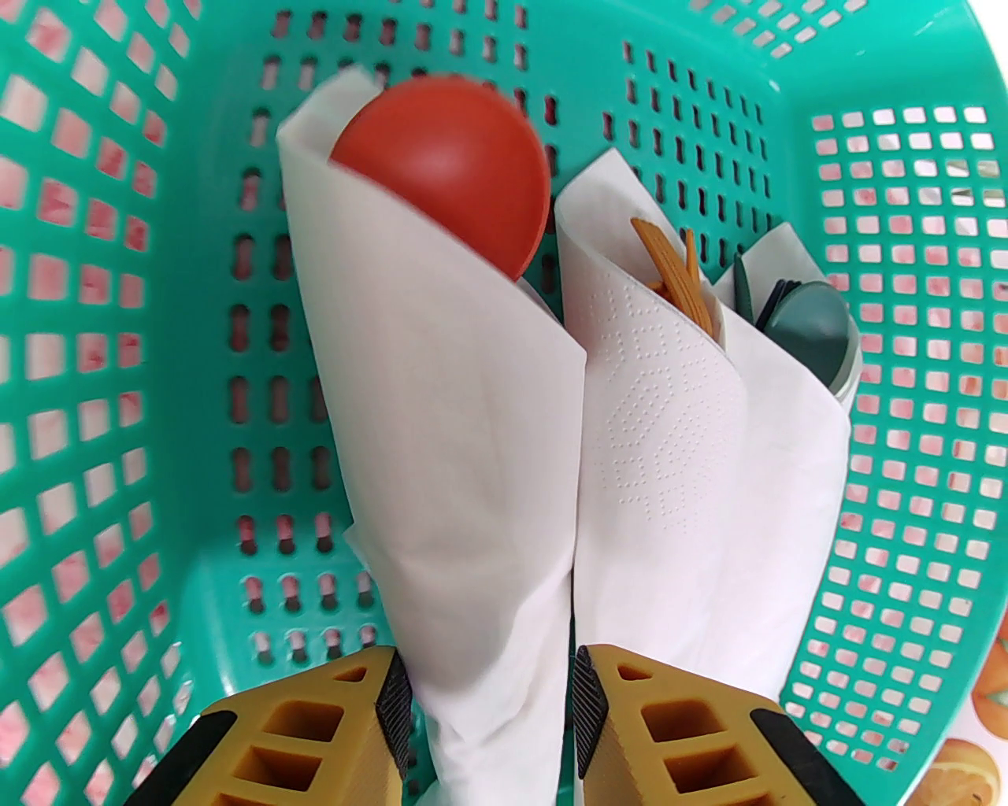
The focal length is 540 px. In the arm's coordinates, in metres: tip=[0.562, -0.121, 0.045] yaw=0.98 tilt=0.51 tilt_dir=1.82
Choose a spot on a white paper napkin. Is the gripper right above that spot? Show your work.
White paper napkin: pixel (453, 384)
Spot straight below the gripper: (462, 650)
Offset right in the picture ≈ -0.003 m
Offset up in the picture ≈ 0.050 m
Picture right, in the arm's axes = (cos(yaw), sin(yaw)) = (cos(0.98), sin(0.98)) = (0.557, 0.830)
Picture up, in the arm's axes = (-sin(yaw), cos(yaw)) = (-0.830, 0.557)
Move = offset right * picture right + offset up * picture up = -0.003 * (0.557, 0.830) + 0.050 * (-0.830, 0.557) = (-0.043, 0.025) m
Goal = tip + move = (0.562, -0.121) + (-0.043, 0.025) = (0.519, -0.096) m
Length of the move = sqrt((-0.043)^2 + 0.025^2) = 0.050 m
Lined up (within 0.02 m)? 0.050 >= 0.02, so no
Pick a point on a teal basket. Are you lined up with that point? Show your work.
Teal basket: pixel (176, 563)
Spot straight below the gripper: (462, 650)
Offset right in the picture ≈ -0.055 m
Offset up in the picture ≈ 0.011 m
Picture right, in the arm's axes = (cos(yaw), sin(yaw)) = (cos(0.98), sin(0.98)) = (0.557, 0.830)
Picture up, in the arm's axes = (-sin(yaw), cos(yaw)) = (-0.830, 0.557)
Move = offset right * picture right + offset up * picture up = -0.055 * (0.557, 0.830) + 0.011 * (-0.830, 0.557) = (-0.040, -0.040) m
Goal = tip + move = (0.562, -0.121) + (-0.040, -0.040) = (0.522, -0.161) m
Length of the move = sqrt((-0.040)^2 + (-0.040)^2) = 0.057 m
Lined up (within 0.02 m)? 0.057 >= 0.02, so no
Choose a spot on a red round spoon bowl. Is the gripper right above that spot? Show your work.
Red round spoon bowl: pixel (442, 141)
Spot straight below the gripper: (462, 650)
Offset right in the picture ≈ -0.003 m
Offset up in the picture ≈ 0.092 m
Picture right, in the arm's axes = (cos(yaw), sin(yaw)) = (cos(0.98), sin(0.98)) = (0.557, 0.830)
Picture up, in the arm's axes = (-sin(yaw), cos(yaw)) = (-0.830, 0.557)
Move = offset right * picture right + offset up * picture up = -0.003 * (0.557, 0.830) + 0.092 * (-0.830, 0.557) = (-0.078, 0.049) m
Goal = tip + move = (0.562, -0.121) + (-0.078, 0.049) = (0.484, -0.072) m
Length of the move = sqrt((-0.078)^2 + 0.049^2) = 0.092 m
Lined up (within 0.02 m)? 0.092 >= 0.02, so no
